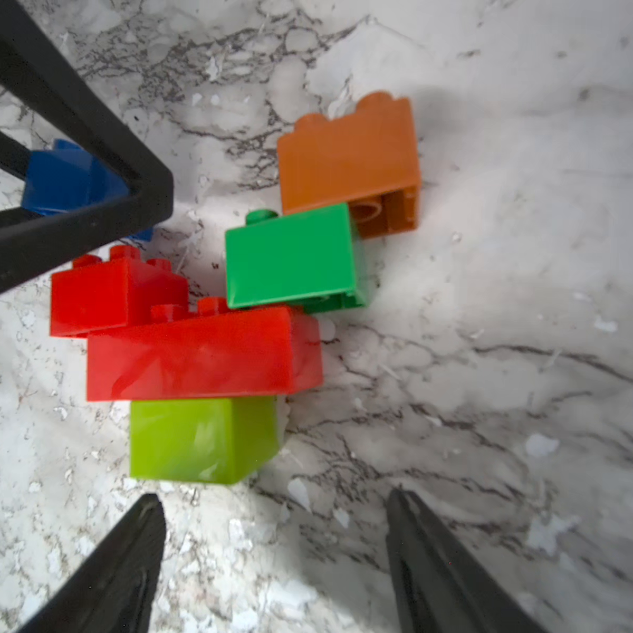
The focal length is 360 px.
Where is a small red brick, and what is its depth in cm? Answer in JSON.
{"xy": [109, 296], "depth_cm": 9.9}
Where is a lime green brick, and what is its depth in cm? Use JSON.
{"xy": [202, 438], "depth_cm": 8.9}
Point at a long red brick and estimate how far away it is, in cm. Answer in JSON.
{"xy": [202, 354], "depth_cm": 9.0}
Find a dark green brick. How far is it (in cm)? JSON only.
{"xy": [290, 262], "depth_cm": 8.4}
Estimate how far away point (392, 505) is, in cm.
9.4
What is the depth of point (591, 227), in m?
0.089
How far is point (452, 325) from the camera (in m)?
0.098
